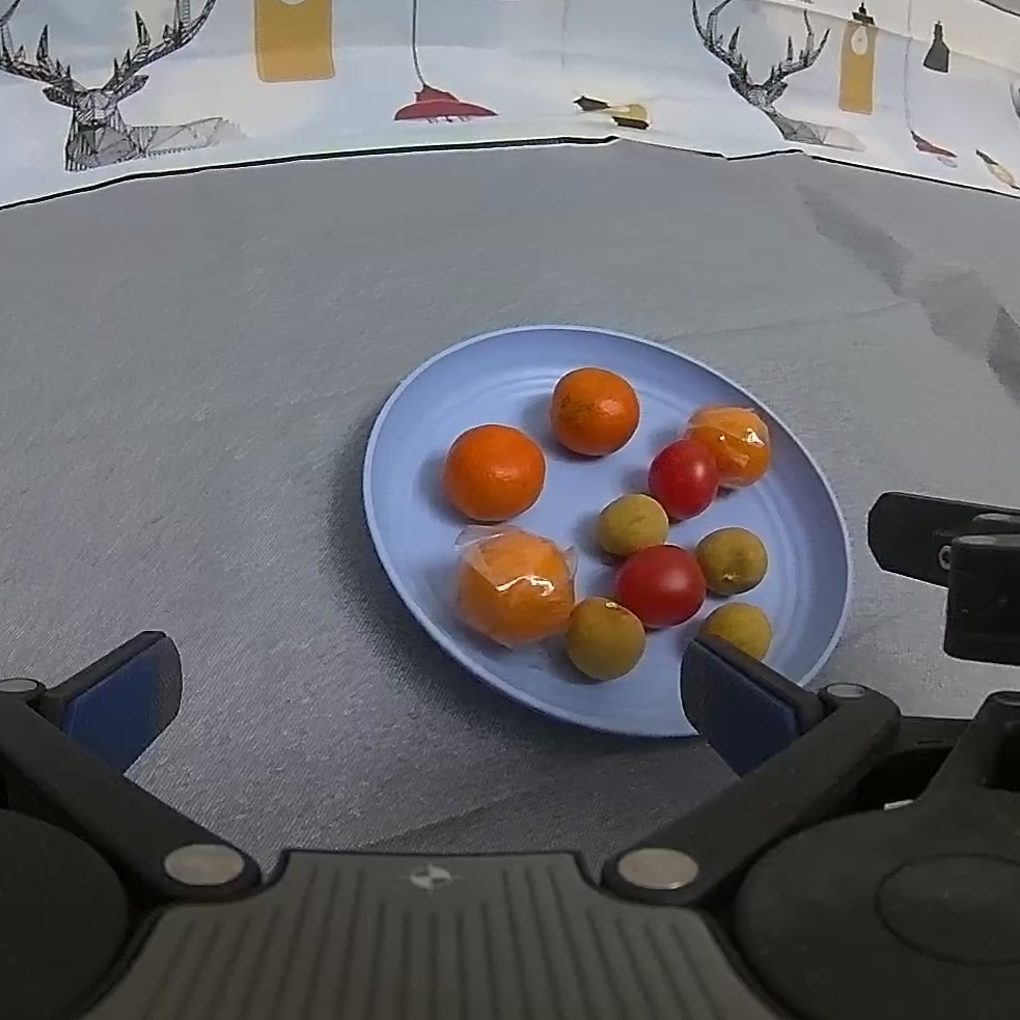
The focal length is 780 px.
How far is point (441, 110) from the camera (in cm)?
55.3
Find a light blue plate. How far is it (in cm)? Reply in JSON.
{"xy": [499, 376], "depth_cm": 35.2}
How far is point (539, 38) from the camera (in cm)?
60.4
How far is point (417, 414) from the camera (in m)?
0.325
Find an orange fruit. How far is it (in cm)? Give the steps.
Position in the image: (494, 465)
Edges: (443, 473), (545, 473)
Span in pixels = 545 - 443 = 102 px
True span ≈ 4.0 cm
Depth = focal length × true span / span in pixels = 780 × 4.0 / 102 = 30.6 cm
